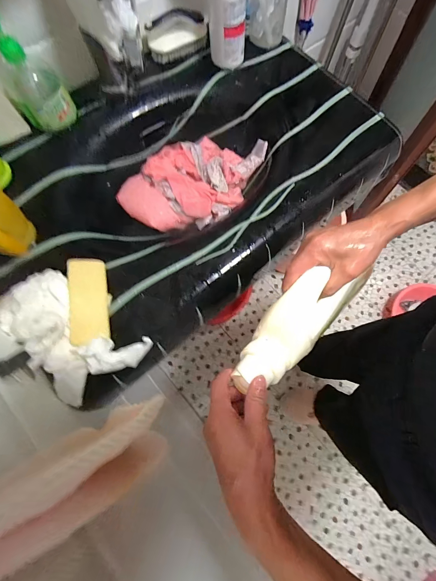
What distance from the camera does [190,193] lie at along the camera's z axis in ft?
1.86

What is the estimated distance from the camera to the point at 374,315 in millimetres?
1214

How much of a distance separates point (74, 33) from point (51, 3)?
46 millimetres

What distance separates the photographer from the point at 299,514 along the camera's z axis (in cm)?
99.3

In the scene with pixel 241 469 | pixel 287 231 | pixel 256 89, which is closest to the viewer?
pixel 241 469

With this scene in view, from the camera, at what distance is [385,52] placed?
117.2cm

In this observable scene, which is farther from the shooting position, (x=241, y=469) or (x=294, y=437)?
(x=294, y=437)

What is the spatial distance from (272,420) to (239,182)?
0.93 metres

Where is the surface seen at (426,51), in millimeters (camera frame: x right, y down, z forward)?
(831, -949, 1042)

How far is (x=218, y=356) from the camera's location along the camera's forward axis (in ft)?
3.99

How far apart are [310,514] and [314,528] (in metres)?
0.04

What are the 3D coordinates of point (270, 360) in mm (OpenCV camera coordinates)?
(69, 89, 354)

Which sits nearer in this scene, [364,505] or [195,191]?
[195,191]

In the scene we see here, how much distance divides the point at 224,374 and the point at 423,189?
32.9 centimetres

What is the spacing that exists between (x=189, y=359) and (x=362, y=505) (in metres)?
0.86

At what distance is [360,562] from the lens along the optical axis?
3.023 feet

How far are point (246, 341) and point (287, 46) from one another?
3.214 feet

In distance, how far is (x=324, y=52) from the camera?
42.35 inches

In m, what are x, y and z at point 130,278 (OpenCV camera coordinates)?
(-0.145, -0.020, 0.509)

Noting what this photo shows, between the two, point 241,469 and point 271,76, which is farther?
point 271,76

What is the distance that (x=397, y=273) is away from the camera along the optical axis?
1269 millimetres

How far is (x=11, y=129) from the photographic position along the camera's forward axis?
56.2cm

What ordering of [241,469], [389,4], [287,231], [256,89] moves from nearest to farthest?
[241,469], [287,231], [256,89], [389,4]
